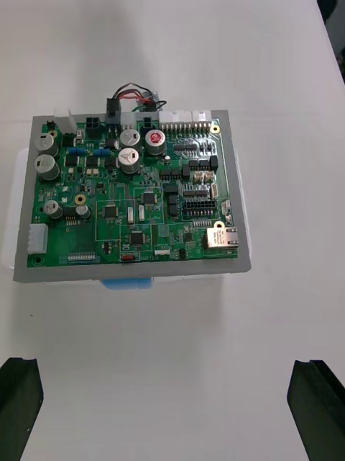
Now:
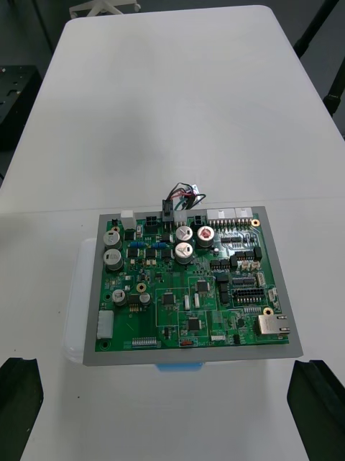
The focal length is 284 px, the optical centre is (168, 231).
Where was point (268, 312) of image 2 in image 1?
[219, 225]
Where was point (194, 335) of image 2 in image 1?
[136, 249]
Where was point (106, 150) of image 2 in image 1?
[56, 49]
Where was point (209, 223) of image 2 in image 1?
[161, 128]
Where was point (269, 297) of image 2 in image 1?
[222, 210]
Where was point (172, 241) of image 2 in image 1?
[118, 148]
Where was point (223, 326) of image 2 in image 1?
[168, 240]
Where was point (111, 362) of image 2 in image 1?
[44, 278]
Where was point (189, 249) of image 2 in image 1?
[134, 155]
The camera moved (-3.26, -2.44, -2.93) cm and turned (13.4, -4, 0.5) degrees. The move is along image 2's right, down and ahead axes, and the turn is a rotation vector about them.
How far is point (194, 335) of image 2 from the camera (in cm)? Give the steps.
Match in image 1: (136, 249)
Lens distortion: small
Without the rotation = (136, 249) rotated by (-13.4, 4, -0.5) degrees = (156, 318)
Disparity in x = 156 − 194 = -38 px
Pixels from centre = 156 − 168 = -12 px
Depth = (focal length × move right − pixels from centre × move ahead) / disparity = (284 × (-3.26) − (-12) × (-2.93)) / (-38) = (-925.84 − 35.16) / (-38) = -961 / (-38) = 25.3 cm
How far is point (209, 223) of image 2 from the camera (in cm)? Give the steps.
Match in image 1: (161, 128)
Lens distortion: small
Without the rotation = (161, 128) rotated by (-13.4, 4, -0.5) degrees = (180, 198)
Disparity in x = 180 − 209 = -29 px
Pixels from centre = 180 − 168 = 12 px
Depth = (focal length × move right − pixels from centre × move ahead) / disparity = (284 × (-3.26) − 12 × (-2.93)) / (-29) = (-925.84 − (-35.16)) / (-29) = -890.68 / (-29) = 30.7 cm
